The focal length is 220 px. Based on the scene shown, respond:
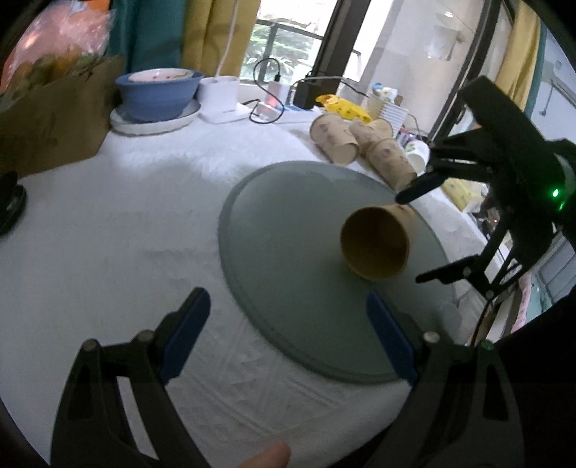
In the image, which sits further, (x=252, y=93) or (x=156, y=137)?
(x=252, y=93)

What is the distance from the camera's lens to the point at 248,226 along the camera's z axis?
215 mm

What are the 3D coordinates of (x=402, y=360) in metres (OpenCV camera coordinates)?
(0.045, 0.049, 0.067)

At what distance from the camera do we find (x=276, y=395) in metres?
0.12

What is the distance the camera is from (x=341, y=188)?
31.2cm

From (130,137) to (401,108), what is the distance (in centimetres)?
65.4

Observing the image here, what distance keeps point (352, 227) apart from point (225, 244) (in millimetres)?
124

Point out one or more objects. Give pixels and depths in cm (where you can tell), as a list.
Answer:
- round grey mat [288,224]: 23.3 cm
- cardboard box [47,118]
- white cloth [108,233]: 16.1 cm
- plain tan paper cup [376,244]: 22.7 cm
- blue bowl [159,94]: 24.7 cm

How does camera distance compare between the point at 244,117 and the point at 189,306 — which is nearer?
the point at 189,306

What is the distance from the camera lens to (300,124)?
46.2 centimetres

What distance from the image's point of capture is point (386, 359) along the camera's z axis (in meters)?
0.16

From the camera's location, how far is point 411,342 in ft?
0.21

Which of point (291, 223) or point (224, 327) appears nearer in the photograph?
point (224, 327)

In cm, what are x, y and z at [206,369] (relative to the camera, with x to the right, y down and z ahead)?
(-5.5, 9.2, 12.3)

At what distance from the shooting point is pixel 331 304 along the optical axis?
0.18 meters

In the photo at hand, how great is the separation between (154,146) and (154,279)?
223mm

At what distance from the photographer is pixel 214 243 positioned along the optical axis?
0.19 metres

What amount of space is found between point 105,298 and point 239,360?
4.59 inches
